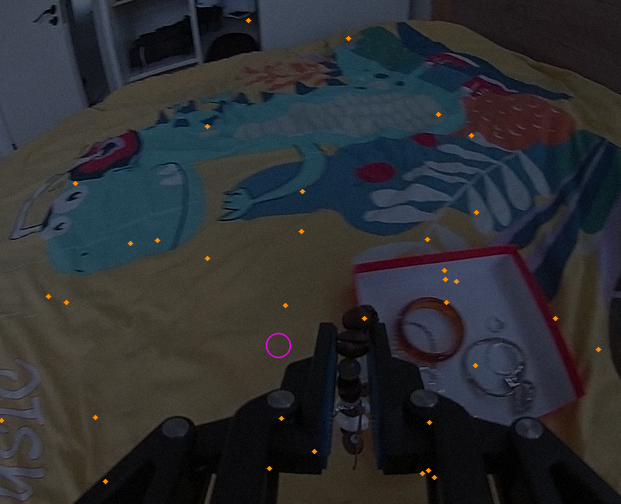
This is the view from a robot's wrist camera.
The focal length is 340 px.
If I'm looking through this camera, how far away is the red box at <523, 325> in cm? approximately 33.0 cm
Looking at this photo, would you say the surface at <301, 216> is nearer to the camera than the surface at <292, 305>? no
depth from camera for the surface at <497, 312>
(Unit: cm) approximately 34.8 cm
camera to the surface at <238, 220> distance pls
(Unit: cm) approximately 48.0 cm
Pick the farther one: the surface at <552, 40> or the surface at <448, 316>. the surface at <552, 40>
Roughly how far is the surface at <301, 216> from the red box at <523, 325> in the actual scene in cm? approximately 31.8 cm
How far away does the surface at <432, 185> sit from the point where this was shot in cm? approximately 48.8 cm
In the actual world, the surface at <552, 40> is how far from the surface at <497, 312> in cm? approximately 96.4 cm
